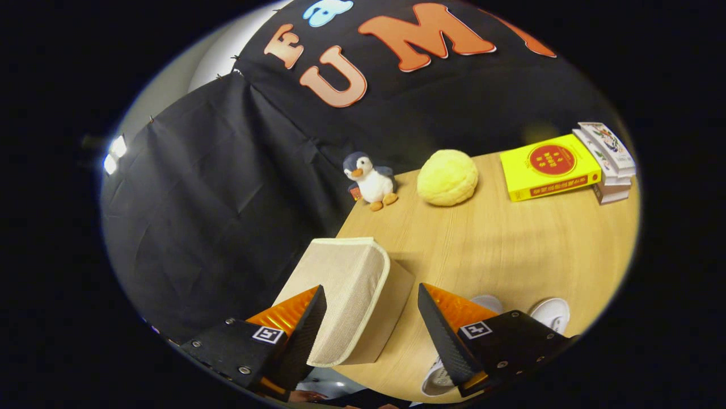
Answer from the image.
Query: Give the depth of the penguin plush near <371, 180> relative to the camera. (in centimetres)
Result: It's roughly 63.0 centimetres from the lens.
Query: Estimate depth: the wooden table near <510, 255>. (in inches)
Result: Looks like 10.8 inches.
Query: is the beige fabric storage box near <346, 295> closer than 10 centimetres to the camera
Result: no
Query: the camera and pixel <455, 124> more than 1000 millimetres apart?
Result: no
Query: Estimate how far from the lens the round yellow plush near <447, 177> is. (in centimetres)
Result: Depth: 41.5 centimetres.
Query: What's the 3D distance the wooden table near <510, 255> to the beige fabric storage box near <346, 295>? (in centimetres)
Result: Looks like 31.1 centimetres.
